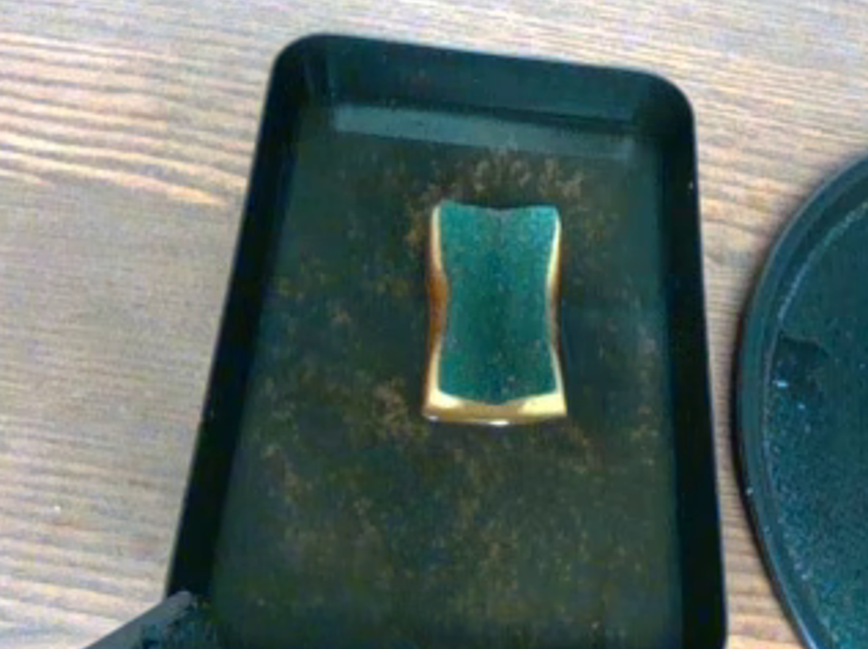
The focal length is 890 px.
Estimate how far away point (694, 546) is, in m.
0.344
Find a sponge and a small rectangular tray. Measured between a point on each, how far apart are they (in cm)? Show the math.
Sponge: at (496, 316), depth: about 35.7 cm
Small rectangular tray: at (316, 518), depth: about 33.6 cm
Difference across the image: about 10.2 cm
Depth difference = 35.7 - 33.6 = 2.1 cm
Distance = sqrt(difference across the image^2 + depth difference^2) = sqrt(10.2^2 + 2.1^2) = 10.4 cm
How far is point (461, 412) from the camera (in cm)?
34.8
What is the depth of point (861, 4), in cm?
51.8
